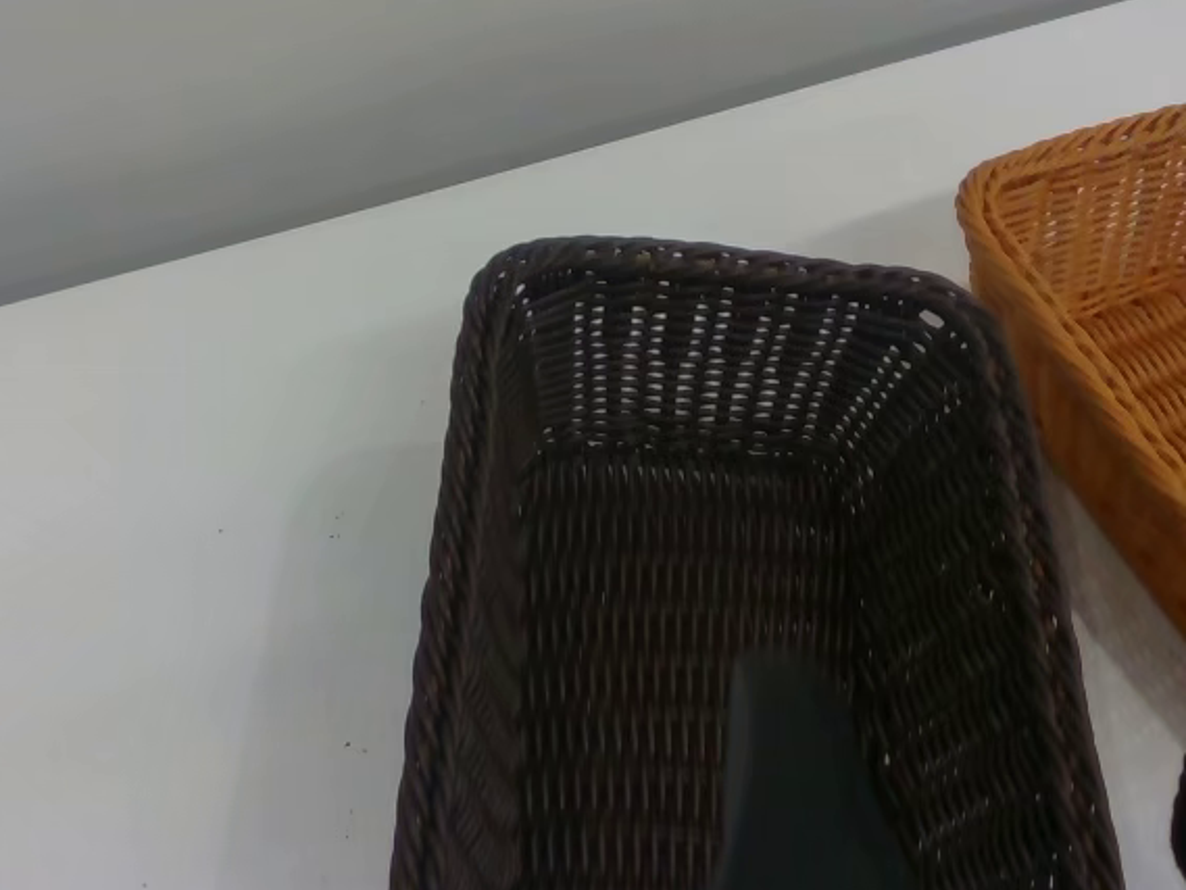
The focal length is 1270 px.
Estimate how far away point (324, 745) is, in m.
0.466
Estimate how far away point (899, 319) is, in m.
0.497
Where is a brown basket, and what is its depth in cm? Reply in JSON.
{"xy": [720, 451], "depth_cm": 54.6}
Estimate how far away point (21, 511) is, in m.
0.520
